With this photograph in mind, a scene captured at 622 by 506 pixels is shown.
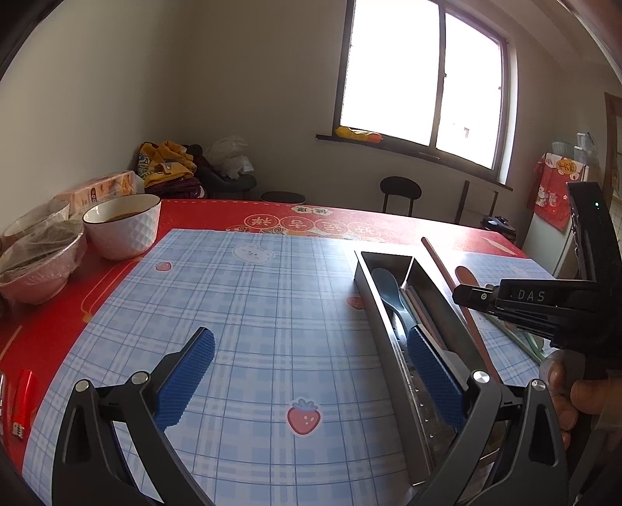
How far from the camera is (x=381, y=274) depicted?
304 mm

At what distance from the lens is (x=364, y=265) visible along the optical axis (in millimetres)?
281

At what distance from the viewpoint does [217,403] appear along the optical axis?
0.484ft

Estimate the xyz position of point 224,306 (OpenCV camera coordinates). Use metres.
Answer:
(-0.092, 0.052, 0.248)

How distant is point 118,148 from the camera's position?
0.591 m

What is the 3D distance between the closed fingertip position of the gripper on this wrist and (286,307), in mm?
134

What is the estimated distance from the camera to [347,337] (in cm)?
22.9

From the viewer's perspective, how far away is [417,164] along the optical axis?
4.132 feet

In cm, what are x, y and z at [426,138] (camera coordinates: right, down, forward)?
(77.9, -79.9, 130.9)

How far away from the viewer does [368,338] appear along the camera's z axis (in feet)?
0.756

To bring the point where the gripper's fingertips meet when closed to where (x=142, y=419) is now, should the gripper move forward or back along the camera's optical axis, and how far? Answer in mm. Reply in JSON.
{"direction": "back", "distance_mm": 87}

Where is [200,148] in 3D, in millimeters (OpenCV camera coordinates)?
(-535, -542, 998)

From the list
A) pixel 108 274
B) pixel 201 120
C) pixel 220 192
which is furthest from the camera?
pixel 201 120

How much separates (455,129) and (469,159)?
0.245m

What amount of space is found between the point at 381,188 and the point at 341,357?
123.2 centimetres

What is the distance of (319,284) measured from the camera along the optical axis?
307 mm

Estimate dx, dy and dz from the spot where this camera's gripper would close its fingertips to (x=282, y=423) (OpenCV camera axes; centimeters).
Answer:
(-1.9, 8.4, 1.2)

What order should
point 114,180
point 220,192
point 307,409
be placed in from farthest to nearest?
point 220,192 → point 114,180 → point 307,409

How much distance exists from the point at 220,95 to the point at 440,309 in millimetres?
1355

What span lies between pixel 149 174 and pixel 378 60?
1410mm

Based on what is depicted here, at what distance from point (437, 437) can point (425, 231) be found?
518 mm

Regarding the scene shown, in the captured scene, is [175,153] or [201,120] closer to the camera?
[175,153]

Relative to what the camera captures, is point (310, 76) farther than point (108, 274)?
Yes

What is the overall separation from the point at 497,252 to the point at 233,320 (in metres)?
0.672

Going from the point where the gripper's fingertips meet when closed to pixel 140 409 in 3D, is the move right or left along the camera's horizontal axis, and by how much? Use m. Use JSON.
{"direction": "left", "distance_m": 0.049}

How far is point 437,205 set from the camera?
138.3cm
